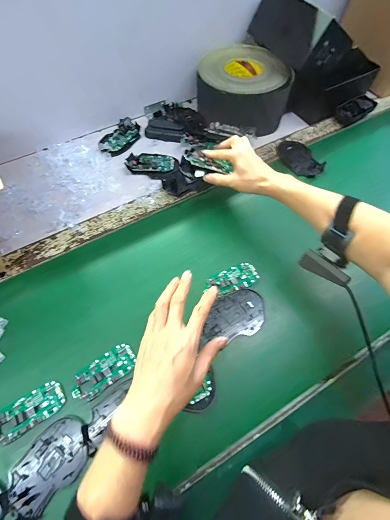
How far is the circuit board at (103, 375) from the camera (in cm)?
38.1
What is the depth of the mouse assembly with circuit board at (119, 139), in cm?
60.9
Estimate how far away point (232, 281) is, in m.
0.45
